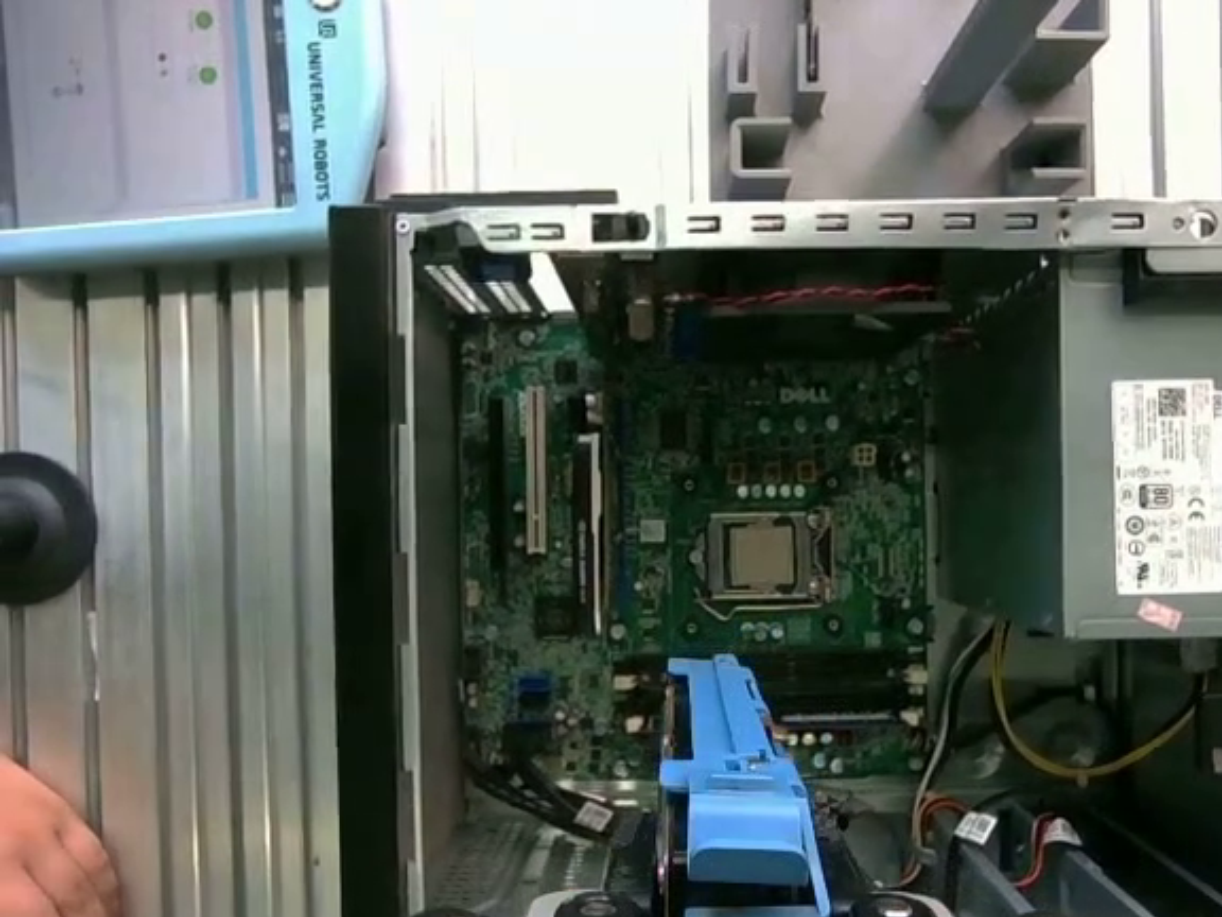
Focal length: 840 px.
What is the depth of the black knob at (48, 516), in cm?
46.2
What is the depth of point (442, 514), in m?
0.407
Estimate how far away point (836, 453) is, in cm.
44.2
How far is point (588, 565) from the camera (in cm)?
37.0
